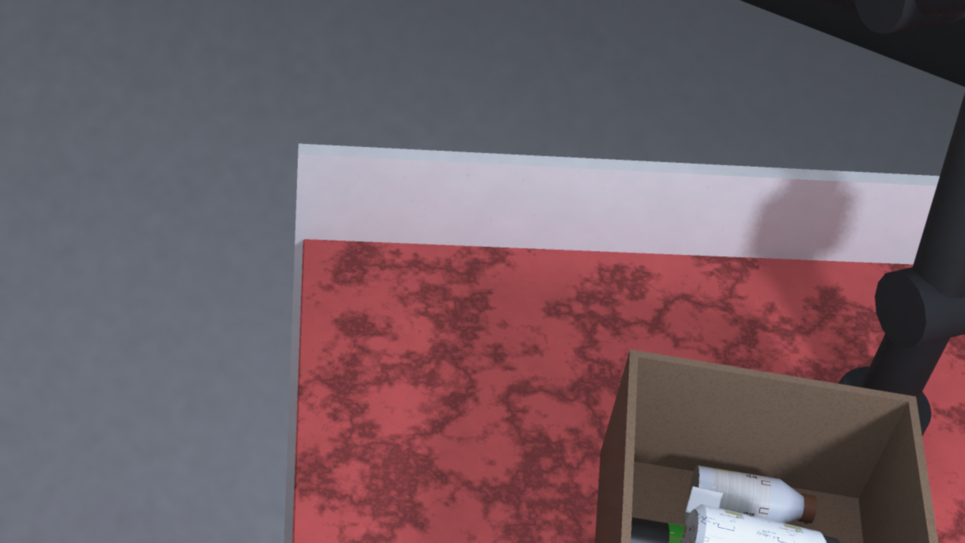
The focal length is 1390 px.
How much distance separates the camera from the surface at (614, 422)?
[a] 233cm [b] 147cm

[b] 147cm

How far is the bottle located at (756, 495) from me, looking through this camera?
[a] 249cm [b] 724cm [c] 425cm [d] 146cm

[d] 146cm

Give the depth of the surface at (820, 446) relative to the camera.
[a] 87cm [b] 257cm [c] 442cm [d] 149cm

[d] 149cm

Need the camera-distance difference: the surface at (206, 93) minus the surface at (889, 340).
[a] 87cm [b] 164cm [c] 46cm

[b] 164cm

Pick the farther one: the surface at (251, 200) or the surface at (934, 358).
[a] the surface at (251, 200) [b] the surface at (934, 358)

[a] the surface at (251, 200)

